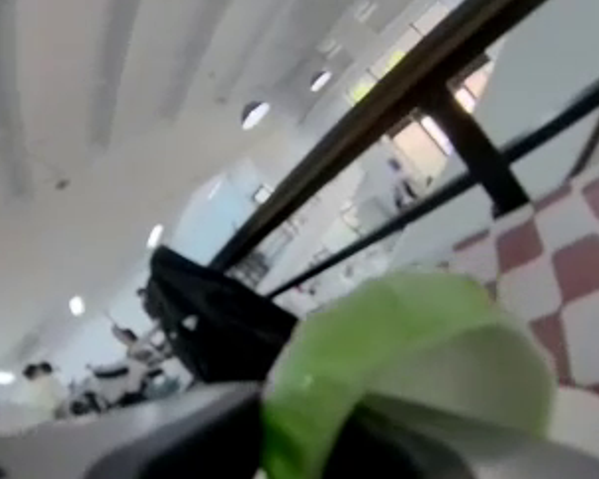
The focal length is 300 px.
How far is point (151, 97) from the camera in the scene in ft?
14.225

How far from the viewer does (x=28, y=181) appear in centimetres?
318.0

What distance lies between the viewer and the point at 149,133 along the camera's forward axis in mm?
4688

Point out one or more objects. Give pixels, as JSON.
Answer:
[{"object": "vegetable", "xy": [404, 347]}]

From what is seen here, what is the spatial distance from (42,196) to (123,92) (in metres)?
1.996

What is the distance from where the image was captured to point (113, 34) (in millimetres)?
2870

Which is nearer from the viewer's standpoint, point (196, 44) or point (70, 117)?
point (70, 117)

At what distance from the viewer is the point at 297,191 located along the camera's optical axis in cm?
65.9

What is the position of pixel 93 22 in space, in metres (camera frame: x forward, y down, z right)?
(2.458, -2.438, -2.250)

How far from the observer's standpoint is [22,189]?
3.157 m

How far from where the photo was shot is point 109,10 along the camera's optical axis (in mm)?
2521

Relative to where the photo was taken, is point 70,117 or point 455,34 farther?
point 70,117

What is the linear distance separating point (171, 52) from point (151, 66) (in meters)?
0.379

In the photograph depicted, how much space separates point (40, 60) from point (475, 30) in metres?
3.757

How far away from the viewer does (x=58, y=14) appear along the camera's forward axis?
1.972 m

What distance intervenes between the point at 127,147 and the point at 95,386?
14.530 feet

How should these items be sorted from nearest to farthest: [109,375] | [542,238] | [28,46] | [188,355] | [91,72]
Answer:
1. [542,238]
2. [188,355]
3. [109,375]
4. [28,46]
5. [91,72]

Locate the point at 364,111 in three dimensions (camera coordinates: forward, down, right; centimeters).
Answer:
(49.7, -22.3, 11.6)
